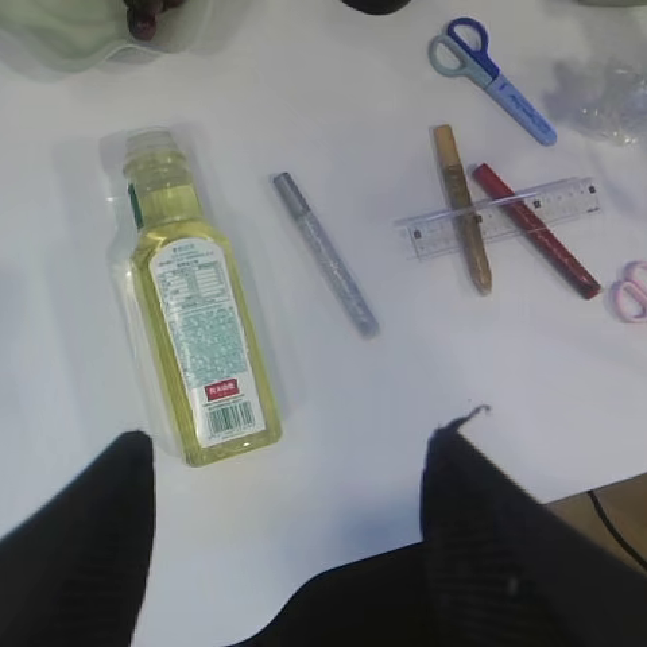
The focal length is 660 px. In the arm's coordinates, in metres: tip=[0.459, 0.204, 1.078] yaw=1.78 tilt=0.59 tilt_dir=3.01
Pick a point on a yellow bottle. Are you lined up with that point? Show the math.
Yellow bottle: at (194, 332)
Spot straight below the gripper: (183, 441)
Offset right in the picture ≈ 0.004 m
Offset up in the picture ≈ 0.061 m
Picture right, in the arm's axes = (cos(yaw), sin(yaw)) = (cos(1.78), sin(1.78)) = (-0.208, 0.978)
Picture up, in the arm's axes = (-sin(yaw), cos(yaw)) = (-0.978, -0.208)
Move = offset right × picture right + offset up × picture up = 0.004 × (-0.208, 0.978) + 0.061 × (-0.978, -0.208) = (-0.060, -0.009) m
Goal = tip + move = (0.459, 0.204) + (-0.060, -0.009) = (0.399, 0.195) m
Distance to move = √((-0.060)² + (-0.009)²) = 0.061 m
Lined up (within 0.02 m)? 0.061 ≥ 0.02, so no
